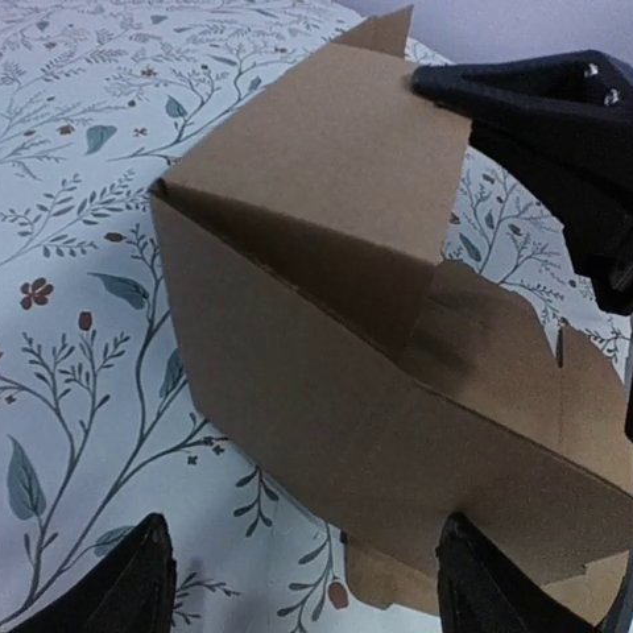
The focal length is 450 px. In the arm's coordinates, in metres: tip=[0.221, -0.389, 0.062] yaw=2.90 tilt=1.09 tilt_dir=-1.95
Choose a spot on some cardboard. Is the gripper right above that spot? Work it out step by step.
Cardboard: pixel (397, 388)
Going straight down, the gripper lands at: (262, 562)
Error right in the image ≈ 0.009 m
Error up in the image ≈ 0.024 m
Image right, in the arm's axes = (cos(yaw), sin(yaw)) = (cos(2.90), sin(2.90)) = (-0.971, 0.239)
Image up, in the arm's axes = (-sin(yaw), cos(yaw)) = (-0.239, -0.971)
Move = error right × image right + error up × image up = 0.009 × (-0.971, 0.239) + 0.024 × (-0.239, -0.971) = (-0.014, -0.021) m
Target = tip + move = (0.221, -0.389) + (-0.014, -0.021) = (0.207, -0.410) m
Distance to move = √((-0.014)² + (-0.021)²) = 0.025 m
Lined up (within 0.02 m)? 0.025 ≥ 0.02, so no
